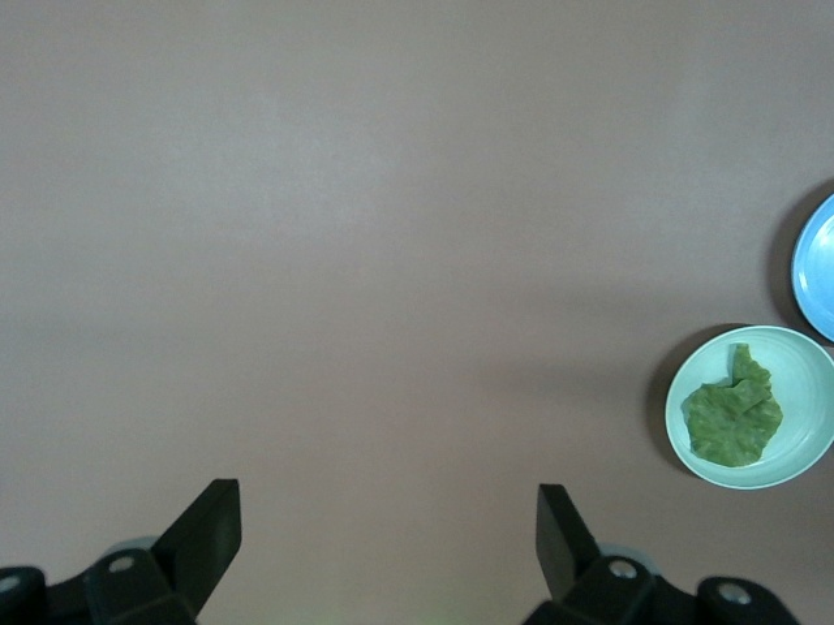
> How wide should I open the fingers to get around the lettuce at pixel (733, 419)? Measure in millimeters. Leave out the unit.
123
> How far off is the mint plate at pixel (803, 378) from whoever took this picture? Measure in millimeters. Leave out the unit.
582
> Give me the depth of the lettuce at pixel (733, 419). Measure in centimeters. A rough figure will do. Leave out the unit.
59
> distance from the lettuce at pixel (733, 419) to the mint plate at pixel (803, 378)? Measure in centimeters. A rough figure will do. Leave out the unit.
9
